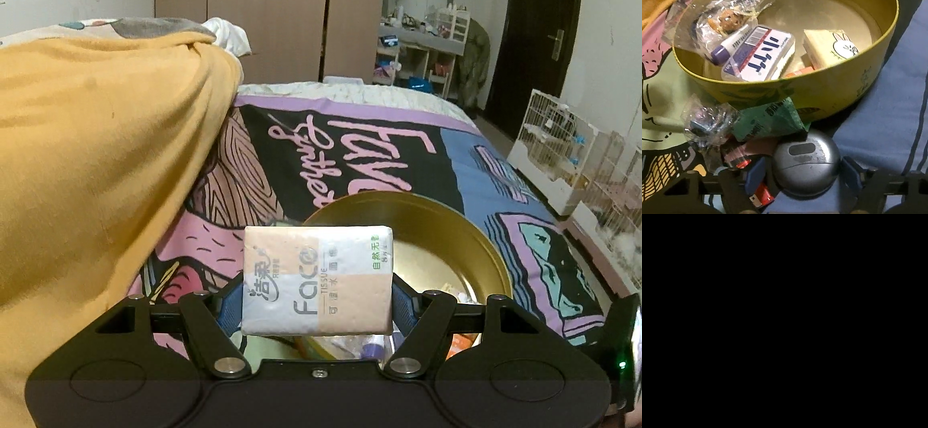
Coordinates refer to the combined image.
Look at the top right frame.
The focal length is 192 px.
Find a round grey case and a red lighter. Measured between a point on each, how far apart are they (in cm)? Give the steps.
Round grey case: at (806, 166), depth ≈ 15.5 cm
Red lighter: at (761, 195), depth ≈ 16.2 cm
Gap in the image plane ≈ 5.2 cm
Depth gap = 16.2 - 15.5 = 0.7 cm
Total distance = √(gap in the image plane² + depth gap²) = √(5.2² + 0.7²) = 5.2 cm
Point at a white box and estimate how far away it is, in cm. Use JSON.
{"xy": [760, 55], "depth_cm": 20.1}
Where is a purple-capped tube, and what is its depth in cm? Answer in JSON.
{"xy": [729, 45], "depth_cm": 20.8}
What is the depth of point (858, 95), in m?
0.190
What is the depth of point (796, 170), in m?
0.155
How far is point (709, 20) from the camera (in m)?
0.219
